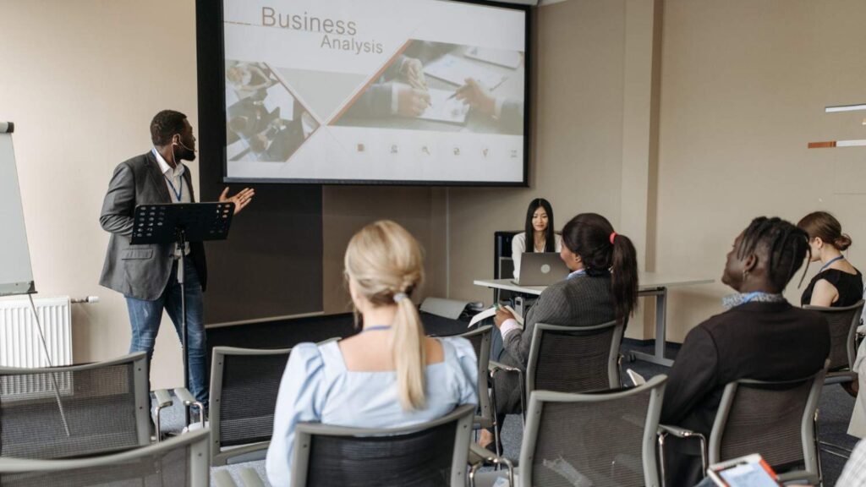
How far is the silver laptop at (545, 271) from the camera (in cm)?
458.2
